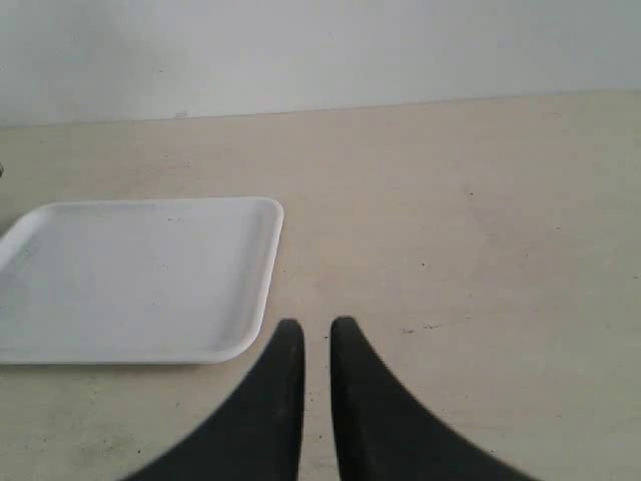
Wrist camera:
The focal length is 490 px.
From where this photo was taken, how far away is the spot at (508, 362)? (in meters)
0.311 meters
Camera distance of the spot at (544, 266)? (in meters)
0.378 meters
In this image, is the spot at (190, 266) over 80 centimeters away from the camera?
nope
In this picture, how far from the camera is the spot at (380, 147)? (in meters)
0.554 meters
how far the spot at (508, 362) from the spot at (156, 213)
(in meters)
0.337 meters
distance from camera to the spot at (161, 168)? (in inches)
21.9 inches
